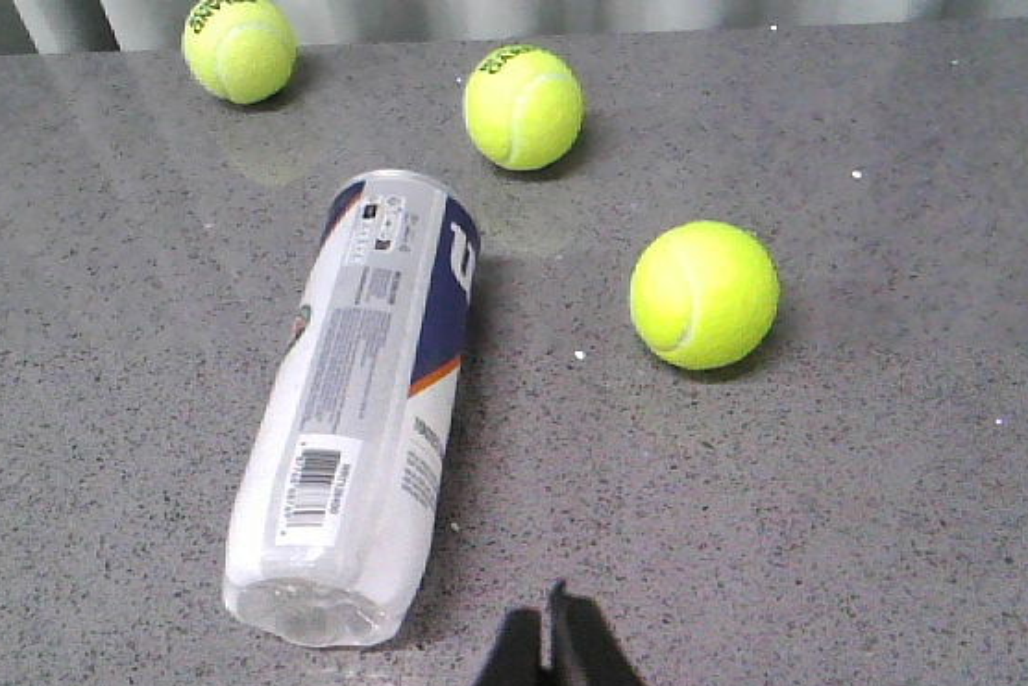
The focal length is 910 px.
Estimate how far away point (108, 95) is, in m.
0.633
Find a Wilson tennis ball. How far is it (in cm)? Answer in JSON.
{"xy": [239, 45], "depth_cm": 55.9}
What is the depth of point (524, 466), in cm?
40.6
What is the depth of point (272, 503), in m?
0.319
